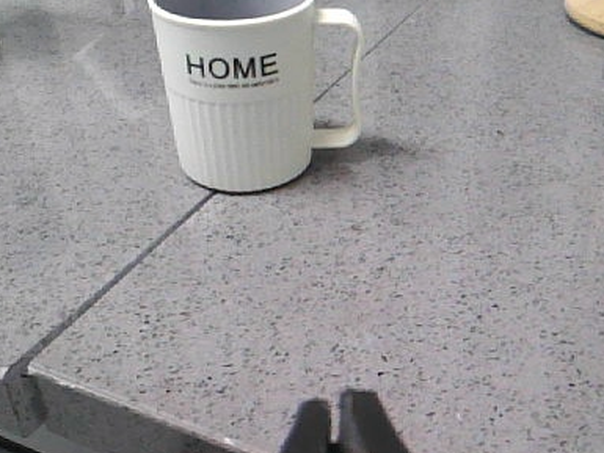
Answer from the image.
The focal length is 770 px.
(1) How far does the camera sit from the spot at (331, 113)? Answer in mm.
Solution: Approximately 492 millimeters
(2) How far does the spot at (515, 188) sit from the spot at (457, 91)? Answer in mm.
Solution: Approximately 121 millimeters
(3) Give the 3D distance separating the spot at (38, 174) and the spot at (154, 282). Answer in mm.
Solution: Approximately 128 millimeters
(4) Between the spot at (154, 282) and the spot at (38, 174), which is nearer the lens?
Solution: The spot at (154, 282)
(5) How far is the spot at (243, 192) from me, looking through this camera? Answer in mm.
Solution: Approximately 420 millimeters
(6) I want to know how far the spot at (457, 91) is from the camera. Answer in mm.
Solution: Approximately 513 millimeters
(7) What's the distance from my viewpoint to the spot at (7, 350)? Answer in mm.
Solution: Approximately 327 millimeters
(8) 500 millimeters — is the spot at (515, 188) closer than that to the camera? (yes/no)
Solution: Yes
